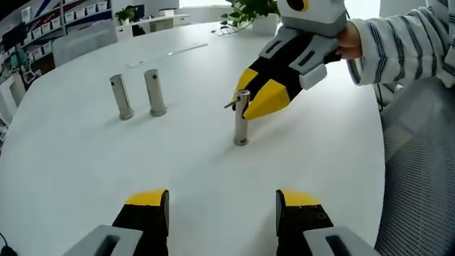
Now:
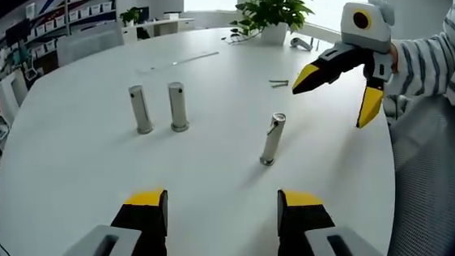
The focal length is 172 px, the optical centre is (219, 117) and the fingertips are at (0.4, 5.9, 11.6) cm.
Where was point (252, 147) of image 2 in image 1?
[226, 129]
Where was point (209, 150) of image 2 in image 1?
[183, 132]
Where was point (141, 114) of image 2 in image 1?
[122, 101]
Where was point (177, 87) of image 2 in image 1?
[152, 74]
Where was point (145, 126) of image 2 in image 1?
[126, 113]
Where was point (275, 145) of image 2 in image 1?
[246, 123]
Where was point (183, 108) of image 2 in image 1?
[159, 93]
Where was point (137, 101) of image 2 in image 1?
[117, 89]
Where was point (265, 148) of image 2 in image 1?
[237, 128]
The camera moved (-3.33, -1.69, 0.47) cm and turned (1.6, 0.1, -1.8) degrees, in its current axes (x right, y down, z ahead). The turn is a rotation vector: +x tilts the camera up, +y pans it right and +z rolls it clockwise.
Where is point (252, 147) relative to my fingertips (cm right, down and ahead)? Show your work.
In image 1: (226, 129)
Lens distortion: small
With the camera's turn undone = (226, 129) rotated by (-1.6, -0.1, 1.8) degrees = (225, 134)
Shift in x = 225 − 252 = -27 px
Pixels from centre = 225 − 219 = 6 px
Depth = (focal length × move right − pixels from centre × move ahead) ÷ shift = (172 × (-3.33) − 6 × 0.47) ÷ (-27) = (-572.76 − 2.82) ÷ (-27) = -575.58 ÷ (-27) = 21.3 cm
Right of the camera ≈ 4.1 cm
Down from the camera ≈ 3.9 cm
Offset = (right, down, depth) − fingertips = (4.1, 3.9, 21.3) − (0.4, 5.9, 11.6) = (3.7, -2.0, 9.7) cm
Is that point where the fingertips would close? no
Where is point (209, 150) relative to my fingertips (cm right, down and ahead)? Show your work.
In image 1: (183, 132)
Lens distortion: small
With the camera's turn undone = (183, 132) rotated by (-1.6, -0.1, 1.8) degrees = (182, 136)
Shift in x = 182 − 209 = -27 px
Pixels from centre = 182 − 219 = -37 px
Depth = (focal length × move right − pixels from centre × move ahead) ÷ shift = (172 × (-3.33) − (-37) × 0.47) ÷ (-27) = (-572.76 − (-17.39)) ÷ (-27) = -555.37 ÷ (-27) = 20.6 cm
Right of the camera = (x − centre x) × depth ÷ focal length = (209 − 219) × 20.6 ÷ 172 = -1.2 cm
Down from the camera = (y − centre y) × depth ÷ focal length = (150 − 117) × 20.6 ÷ 172 = 4.0 cm
Offset = (right, down, depth) − fingertips = (-1.2, 4.0, 20.6) − (0.4, 5.9, 11.6) = (-1.6, -1.9, 9.0) cm
Is that point where the fingertips would close? no
